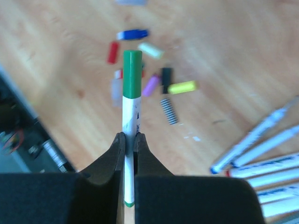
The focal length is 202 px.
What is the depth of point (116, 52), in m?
0.28
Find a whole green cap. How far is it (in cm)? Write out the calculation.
Pixel: (132, 74)
Edge pixels: (132, 98), (132, 50)
Size in the image = 98 - 50 = 48 px
Physical size ≈ 3.0 cm
Distance = focal length × physical size / size in the image = 202 × 3.0 / 48 = 12.6 cm
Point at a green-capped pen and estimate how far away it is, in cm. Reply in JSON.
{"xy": [131, 112], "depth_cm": 13.3}
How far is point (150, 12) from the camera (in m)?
0.26
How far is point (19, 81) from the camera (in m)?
0.40
